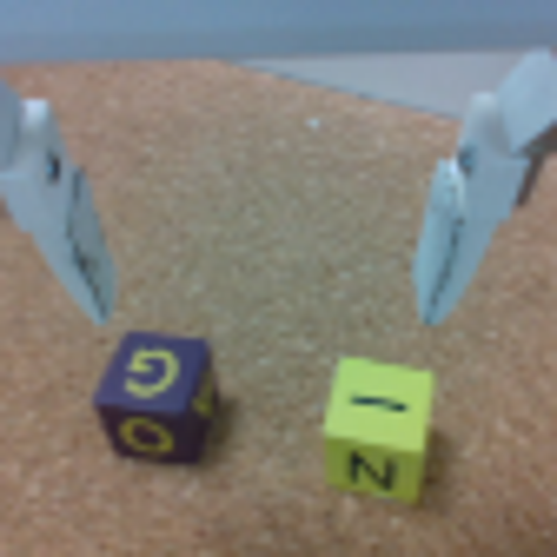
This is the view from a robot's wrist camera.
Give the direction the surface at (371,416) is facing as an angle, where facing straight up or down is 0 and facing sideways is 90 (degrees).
1
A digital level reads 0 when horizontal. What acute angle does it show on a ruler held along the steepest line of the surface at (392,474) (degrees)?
86
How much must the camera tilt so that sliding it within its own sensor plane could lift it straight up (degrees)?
47
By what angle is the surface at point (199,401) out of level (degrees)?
89
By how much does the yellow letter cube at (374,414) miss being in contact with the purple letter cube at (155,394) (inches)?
2
